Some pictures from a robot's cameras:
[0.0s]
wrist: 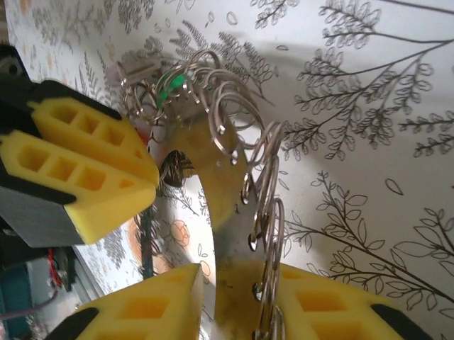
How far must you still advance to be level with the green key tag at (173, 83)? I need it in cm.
about 6.8 cm
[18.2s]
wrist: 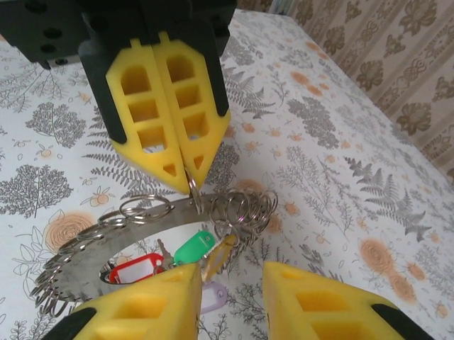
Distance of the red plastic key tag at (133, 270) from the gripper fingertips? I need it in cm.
about 18.2 cm
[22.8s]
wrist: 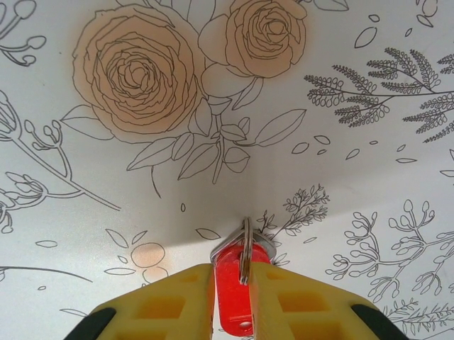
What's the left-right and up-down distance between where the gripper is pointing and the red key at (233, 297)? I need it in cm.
0.1 cm to the right, then 2.5 cm down
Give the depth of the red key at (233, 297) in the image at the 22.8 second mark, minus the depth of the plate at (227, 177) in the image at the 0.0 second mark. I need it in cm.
2.6 cm
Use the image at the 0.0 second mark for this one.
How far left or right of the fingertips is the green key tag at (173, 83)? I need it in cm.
2.7 cm to the left
